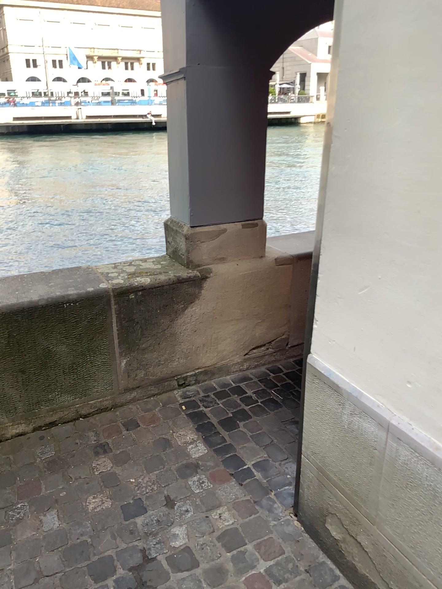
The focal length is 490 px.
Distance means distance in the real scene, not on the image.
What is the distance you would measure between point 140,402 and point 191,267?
785 mm

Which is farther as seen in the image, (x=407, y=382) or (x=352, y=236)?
(x=352, y=236)

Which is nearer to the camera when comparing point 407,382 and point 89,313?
point 407,382

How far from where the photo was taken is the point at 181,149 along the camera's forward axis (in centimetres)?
250

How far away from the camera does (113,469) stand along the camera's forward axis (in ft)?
7.14

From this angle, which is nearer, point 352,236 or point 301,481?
point 352,236

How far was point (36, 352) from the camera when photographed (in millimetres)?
2318

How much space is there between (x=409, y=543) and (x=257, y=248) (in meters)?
1.76

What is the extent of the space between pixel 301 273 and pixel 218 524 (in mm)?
1522

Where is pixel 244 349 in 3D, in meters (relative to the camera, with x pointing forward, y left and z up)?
(2.93, -0.14, -0.37)

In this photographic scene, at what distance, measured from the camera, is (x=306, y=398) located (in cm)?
170

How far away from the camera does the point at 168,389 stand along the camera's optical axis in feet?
9.02

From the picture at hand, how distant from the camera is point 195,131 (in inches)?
95.7

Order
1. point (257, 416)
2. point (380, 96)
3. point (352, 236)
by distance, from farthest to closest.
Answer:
point (257, 416) → point (352, 236) → point (380, 96)

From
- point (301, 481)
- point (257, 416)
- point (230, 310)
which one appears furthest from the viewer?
point (230, 310)

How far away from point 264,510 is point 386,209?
4.25 ft

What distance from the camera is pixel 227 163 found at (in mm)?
2580

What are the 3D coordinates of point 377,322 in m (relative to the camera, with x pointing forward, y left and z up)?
(1.36, -0.44, -0.09)

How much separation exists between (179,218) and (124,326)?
670 mm

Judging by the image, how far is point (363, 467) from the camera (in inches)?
58.0

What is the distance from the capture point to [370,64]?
126cm

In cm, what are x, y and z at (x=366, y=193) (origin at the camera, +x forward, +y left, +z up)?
(133, -40, 26)

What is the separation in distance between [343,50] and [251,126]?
1.21 meters
